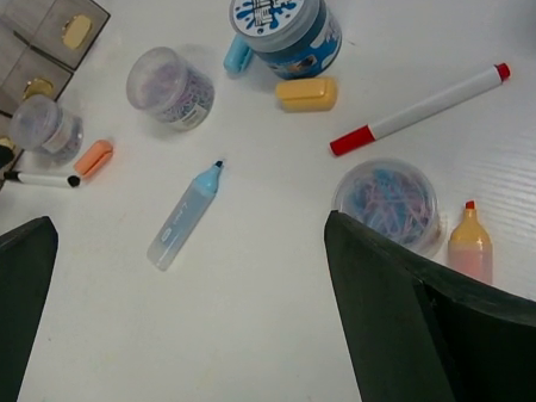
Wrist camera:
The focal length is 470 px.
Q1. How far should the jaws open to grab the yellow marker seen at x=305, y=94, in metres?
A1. 0.024 m

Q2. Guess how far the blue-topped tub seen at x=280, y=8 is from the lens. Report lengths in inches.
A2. 12.8 in

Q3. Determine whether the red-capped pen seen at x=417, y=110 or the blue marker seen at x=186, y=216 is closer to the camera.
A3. the red-capped pen

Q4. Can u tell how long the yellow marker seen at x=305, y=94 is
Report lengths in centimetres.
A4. 4.7 cm

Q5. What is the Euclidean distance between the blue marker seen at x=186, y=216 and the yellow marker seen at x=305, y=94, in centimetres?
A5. 13.7 cm

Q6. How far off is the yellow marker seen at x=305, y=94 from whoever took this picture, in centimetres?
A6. 35.8 cm

